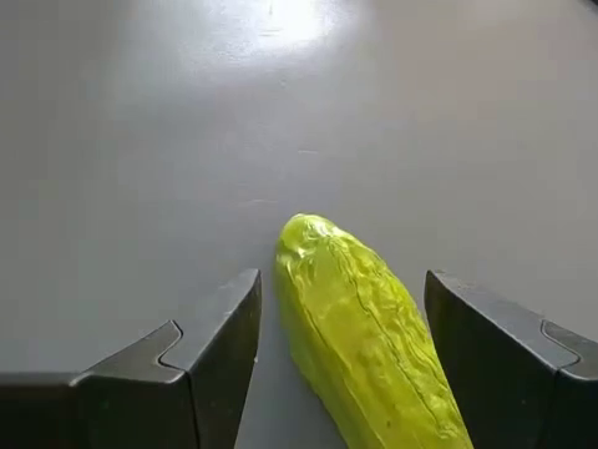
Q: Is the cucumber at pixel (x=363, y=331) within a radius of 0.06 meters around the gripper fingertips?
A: yep
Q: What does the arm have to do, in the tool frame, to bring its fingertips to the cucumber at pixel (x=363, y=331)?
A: 0.004 meters to the right; 0.024 meters down; 0.017 meters forward
